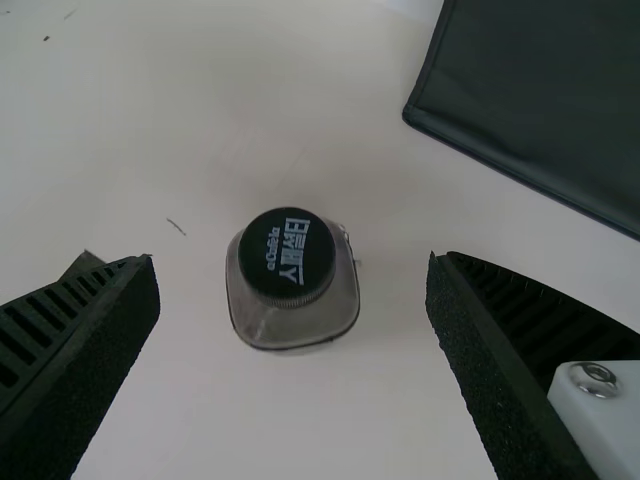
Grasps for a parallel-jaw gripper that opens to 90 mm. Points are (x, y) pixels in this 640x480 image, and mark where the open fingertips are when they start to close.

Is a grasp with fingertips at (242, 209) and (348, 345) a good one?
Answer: Yes

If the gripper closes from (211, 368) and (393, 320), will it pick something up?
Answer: No

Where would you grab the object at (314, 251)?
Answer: [[208, 295], [370, 274]]

